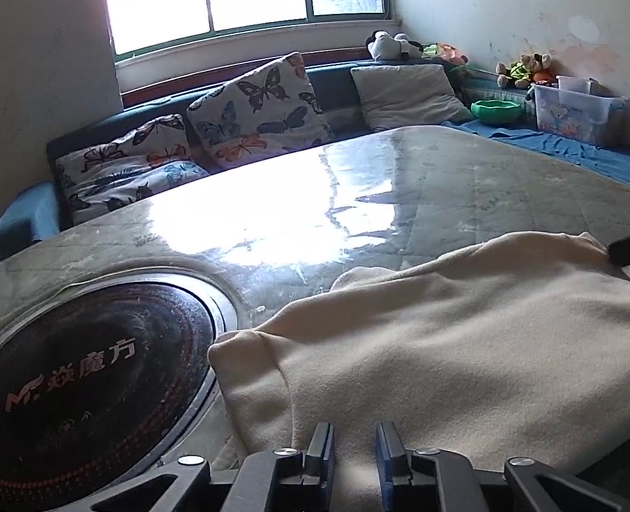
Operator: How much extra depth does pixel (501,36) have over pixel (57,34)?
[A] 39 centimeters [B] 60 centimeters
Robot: [B]
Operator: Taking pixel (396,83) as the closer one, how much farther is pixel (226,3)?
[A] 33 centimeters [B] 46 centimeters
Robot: [A]
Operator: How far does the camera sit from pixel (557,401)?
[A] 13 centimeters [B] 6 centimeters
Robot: [A]
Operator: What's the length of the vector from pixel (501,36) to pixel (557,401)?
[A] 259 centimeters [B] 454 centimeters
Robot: [A]
